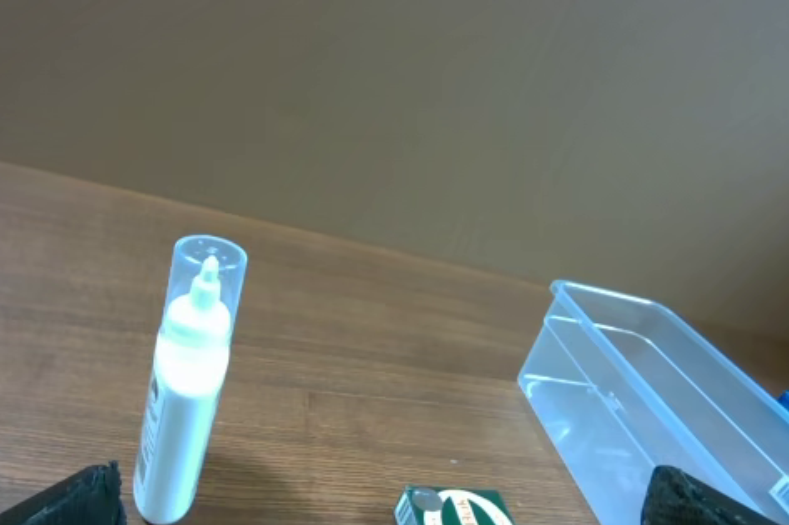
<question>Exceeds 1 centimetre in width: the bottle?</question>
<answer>yes</answer>
